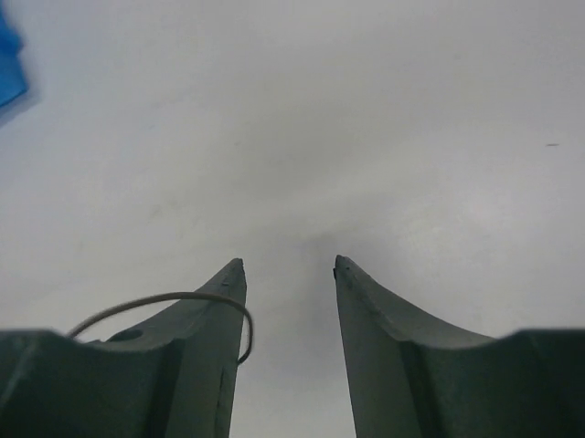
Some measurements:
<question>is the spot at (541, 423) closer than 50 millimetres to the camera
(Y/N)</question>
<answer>Y</answer>
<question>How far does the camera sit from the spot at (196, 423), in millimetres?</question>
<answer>Approximately 76 millimetres</answer>
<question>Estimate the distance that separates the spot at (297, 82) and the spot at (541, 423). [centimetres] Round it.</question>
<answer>Approximately 28 centimetres</answer>
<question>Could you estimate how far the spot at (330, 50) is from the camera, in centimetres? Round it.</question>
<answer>Approximately 28 centimetres</answer>
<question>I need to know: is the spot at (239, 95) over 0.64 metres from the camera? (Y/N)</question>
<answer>N</answer>
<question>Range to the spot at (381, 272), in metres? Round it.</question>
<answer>Approximately 0.25 metres</answer>
